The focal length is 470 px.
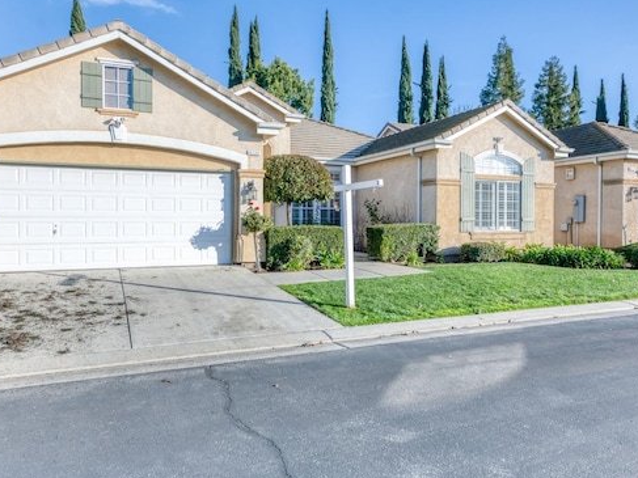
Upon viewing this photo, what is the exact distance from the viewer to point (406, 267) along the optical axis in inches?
475

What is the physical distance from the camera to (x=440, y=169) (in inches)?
559

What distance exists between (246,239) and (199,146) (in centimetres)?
255

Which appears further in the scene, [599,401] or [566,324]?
[566,324]

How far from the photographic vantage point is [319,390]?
445cm

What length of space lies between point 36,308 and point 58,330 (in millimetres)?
1401

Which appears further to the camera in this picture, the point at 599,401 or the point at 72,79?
the point at 72,79

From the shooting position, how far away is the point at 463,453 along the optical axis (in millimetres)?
3362

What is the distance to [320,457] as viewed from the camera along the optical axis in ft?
10.7

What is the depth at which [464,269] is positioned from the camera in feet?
38.2

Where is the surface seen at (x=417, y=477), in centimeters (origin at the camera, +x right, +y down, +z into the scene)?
(62, 152, 306)

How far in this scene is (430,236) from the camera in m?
13.9

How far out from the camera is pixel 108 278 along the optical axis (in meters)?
9.53

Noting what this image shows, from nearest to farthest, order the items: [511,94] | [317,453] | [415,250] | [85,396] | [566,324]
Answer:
1. [317,453]
2. [85,396]
3. [566,324]
4. [415,250]
5. [511,94]

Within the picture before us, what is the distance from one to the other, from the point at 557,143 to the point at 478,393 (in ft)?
44.8

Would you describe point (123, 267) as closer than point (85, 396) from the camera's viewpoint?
No

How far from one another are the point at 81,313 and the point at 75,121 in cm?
527

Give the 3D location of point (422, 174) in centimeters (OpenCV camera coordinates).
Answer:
(325, -203, 1485)

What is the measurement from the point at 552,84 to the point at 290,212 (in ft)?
113

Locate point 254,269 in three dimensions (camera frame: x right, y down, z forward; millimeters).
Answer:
(-1576, 731, 11350)

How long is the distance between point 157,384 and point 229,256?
7.37 m

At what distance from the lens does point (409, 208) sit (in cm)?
1526

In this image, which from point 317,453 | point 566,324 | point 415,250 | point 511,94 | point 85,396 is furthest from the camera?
point 511,94
